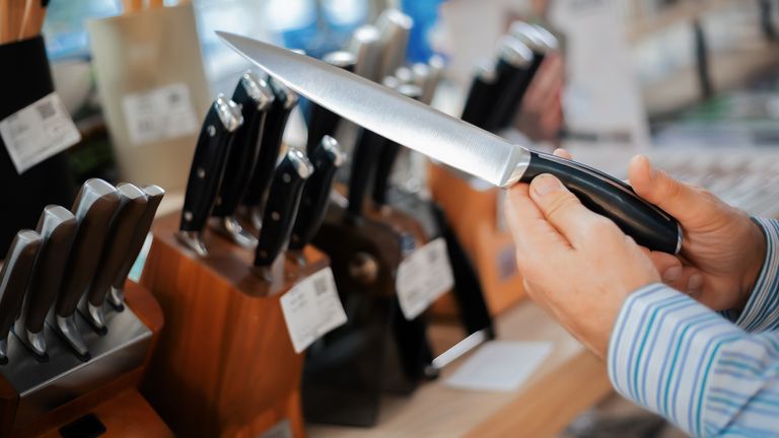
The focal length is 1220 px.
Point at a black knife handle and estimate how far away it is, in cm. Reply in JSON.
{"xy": [612, 201], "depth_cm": 82.9}
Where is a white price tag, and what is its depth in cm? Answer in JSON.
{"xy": [312, 309], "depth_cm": 94.8}
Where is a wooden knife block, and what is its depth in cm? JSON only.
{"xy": [222, 340], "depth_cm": 90.5}
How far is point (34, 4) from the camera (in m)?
0.91
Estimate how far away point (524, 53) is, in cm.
114.4
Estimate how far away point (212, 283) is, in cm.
91.2
